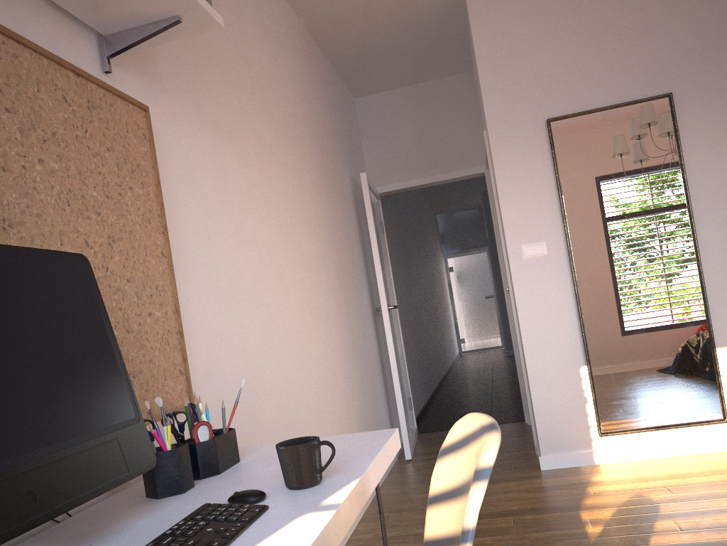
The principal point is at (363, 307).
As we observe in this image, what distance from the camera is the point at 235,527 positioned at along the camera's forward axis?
0.94 meters

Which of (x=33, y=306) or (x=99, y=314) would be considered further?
(x=99, y=314)

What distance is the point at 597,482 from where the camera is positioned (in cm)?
330

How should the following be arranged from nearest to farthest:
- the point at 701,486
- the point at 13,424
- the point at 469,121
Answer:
the point at 13,424 < the point at 701,486 < the point at 469,121

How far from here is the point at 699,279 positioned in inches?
138

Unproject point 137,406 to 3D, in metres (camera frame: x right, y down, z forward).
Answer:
(-0.41, 0.18, 1.15)

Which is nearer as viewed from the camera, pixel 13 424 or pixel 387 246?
pixel 13 424

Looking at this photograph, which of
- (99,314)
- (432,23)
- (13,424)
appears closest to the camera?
(13,424)

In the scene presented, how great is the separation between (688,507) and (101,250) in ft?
8.59

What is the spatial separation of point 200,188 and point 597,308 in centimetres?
246

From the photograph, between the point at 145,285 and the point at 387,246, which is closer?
the point at 145,285

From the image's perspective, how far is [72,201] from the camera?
134cm

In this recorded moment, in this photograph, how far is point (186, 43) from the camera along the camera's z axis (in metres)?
2.16

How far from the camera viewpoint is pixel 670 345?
139 inches

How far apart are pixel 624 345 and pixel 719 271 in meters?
0.65

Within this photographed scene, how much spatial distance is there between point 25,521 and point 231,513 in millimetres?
292

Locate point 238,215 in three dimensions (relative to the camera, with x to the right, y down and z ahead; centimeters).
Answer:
(-47, -35, 237)

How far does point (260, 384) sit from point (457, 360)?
987 cm

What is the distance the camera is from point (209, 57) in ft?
7.68

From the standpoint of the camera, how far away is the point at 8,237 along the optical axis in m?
1.14

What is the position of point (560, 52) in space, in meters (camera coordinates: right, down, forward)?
(1.14, -1.48, 3.65)

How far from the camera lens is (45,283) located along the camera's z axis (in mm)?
1037

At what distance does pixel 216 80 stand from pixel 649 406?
285cm
